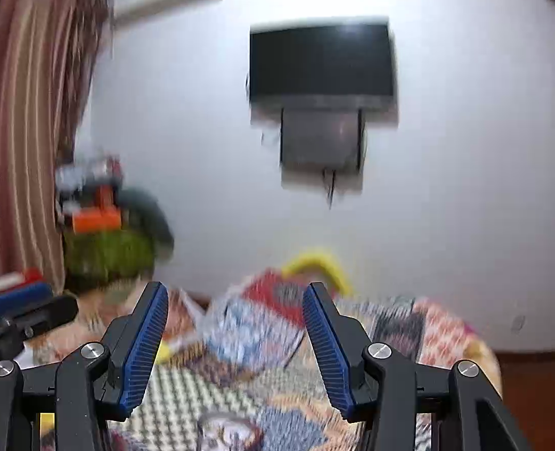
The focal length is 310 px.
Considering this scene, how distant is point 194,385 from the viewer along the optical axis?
494 millimetres

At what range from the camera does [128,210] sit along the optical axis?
163.4cm

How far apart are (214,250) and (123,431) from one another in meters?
1.493

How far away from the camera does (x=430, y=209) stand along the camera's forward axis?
4.617ft

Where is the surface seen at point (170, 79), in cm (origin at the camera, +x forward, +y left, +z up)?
(173.5, 64.6, 91.6)

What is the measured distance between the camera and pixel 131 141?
1.902 metres

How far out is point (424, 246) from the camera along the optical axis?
4.748ft

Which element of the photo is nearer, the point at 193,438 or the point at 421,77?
the point at 193,438

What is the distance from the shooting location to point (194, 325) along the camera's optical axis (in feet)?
3.716

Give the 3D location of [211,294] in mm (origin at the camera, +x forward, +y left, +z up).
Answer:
(1896, 402, -432)

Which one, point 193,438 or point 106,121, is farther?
point 106,121

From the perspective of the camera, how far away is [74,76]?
169.9 cm

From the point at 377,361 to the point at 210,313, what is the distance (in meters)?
0.819

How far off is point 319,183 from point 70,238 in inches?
58.04

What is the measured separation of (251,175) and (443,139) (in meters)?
1.022

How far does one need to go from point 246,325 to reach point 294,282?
27.2cm

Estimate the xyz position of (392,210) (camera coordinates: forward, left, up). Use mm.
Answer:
(1472, -568, 66)

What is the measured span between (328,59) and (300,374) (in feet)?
4.438

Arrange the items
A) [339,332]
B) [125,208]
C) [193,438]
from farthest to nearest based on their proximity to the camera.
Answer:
[125,208] → [193,438] → [339,332]

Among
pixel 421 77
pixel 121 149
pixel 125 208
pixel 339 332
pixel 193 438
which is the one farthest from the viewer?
pixel 121 149

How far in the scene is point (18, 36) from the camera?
117.3cm

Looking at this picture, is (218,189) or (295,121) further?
(218,189)

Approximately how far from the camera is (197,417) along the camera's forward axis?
1.424 feet
